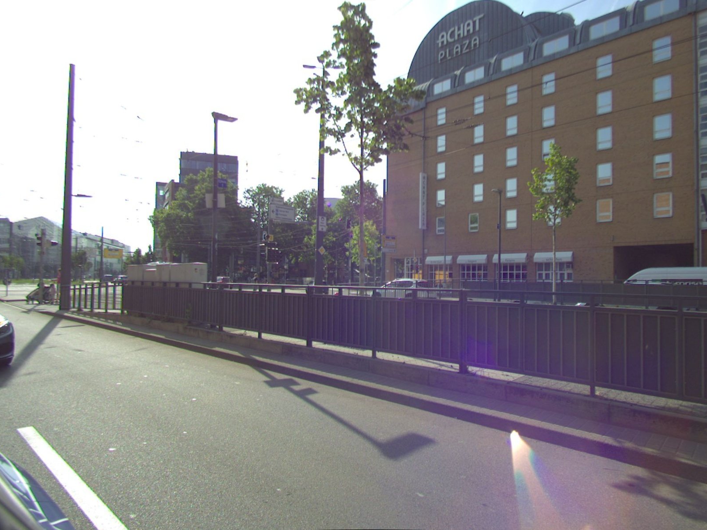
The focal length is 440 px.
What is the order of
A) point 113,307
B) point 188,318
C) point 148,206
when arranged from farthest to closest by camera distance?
point 148,206 → point 113,307 → point 188,318

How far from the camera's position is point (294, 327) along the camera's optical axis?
732 cm

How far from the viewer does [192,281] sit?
10.2 metres

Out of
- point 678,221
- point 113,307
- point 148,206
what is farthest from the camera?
point 678,221

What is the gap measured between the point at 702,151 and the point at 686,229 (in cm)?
529

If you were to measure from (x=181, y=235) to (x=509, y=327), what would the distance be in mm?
80848

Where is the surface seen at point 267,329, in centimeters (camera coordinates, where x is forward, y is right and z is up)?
(790, -151, -111)

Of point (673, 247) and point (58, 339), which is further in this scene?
point (673, 247)

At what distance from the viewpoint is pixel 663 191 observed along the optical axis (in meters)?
30.4

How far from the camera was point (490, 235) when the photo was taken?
4028 centimetres

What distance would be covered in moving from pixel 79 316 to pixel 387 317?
1352cm

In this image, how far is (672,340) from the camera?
3625 millimetres

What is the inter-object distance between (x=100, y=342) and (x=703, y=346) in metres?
10.7

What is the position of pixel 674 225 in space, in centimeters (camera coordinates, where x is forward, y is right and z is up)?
(2980, 2249, 270)

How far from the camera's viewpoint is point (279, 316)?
762 centimetres

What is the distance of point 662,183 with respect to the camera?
99.8 ft

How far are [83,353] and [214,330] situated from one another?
2381mm

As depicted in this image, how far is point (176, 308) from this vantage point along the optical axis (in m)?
10.5

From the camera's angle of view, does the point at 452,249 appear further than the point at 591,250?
Yes

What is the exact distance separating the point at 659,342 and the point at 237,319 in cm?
691

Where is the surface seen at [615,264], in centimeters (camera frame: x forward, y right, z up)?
(3264, 1995, 7)

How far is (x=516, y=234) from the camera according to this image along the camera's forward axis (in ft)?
126

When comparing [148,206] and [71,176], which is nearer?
[71,176]
